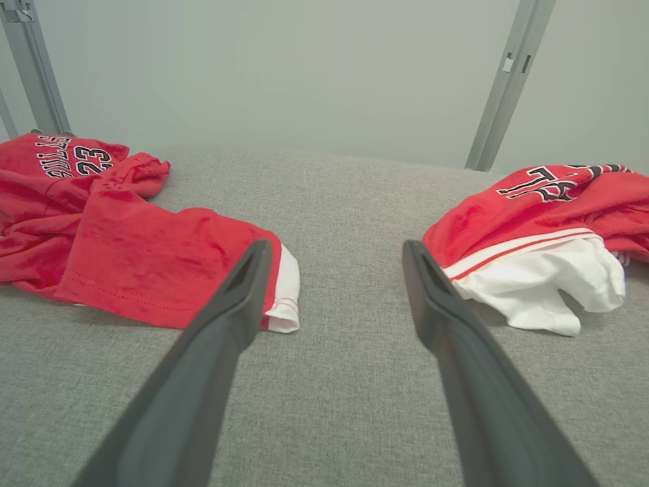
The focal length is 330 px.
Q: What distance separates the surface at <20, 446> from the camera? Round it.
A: 16 cm
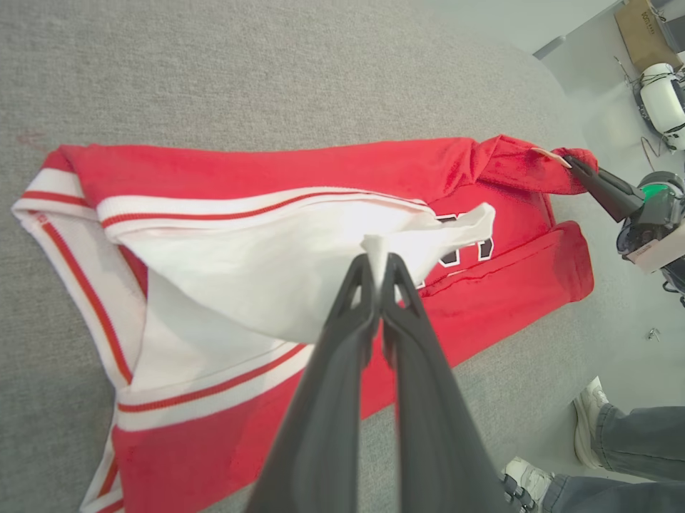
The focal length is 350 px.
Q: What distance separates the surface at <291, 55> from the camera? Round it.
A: 24 cm
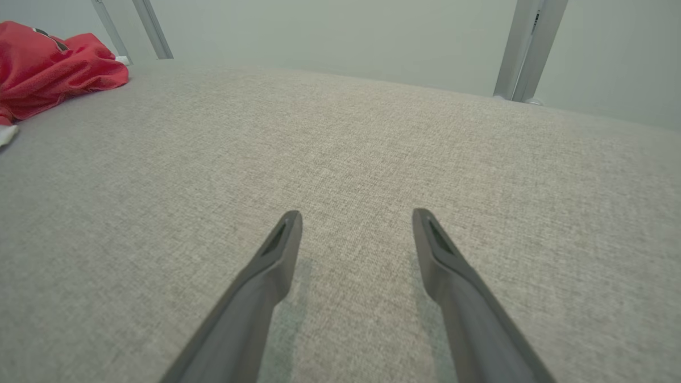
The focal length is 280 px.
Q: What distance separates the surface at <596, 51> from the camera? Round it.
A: 43 cm
